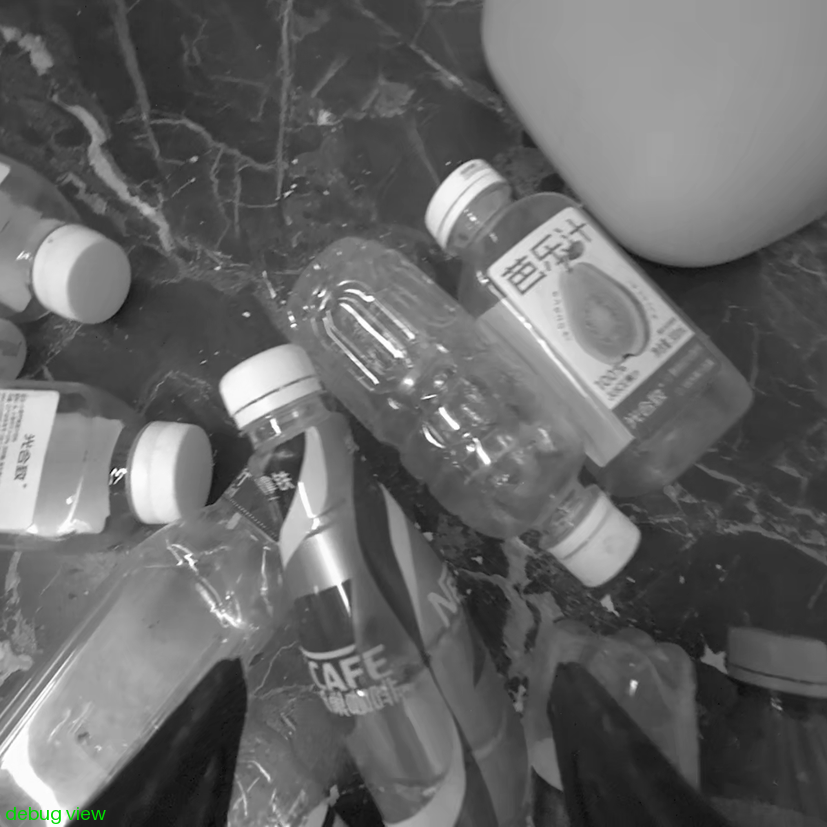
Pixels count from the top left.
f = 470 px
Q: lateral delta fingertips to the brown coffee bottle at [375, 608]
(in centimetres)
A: left: 0.3 centimeters
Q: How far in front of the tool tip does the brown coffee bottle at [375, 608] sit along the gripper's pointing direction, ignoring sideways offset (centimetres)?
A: 4.1 centimeters
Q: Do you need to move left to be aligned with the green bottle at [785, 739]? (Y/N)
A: N
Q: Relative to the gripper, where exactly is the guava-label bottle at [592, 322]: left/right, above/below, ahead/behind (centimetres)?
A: right: 8.5 centimeters, up: 3.4 centimeters and forward: 12.5 centimeters
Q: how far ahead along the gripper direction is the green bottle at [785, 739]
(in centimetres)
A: 3.5 centimeters
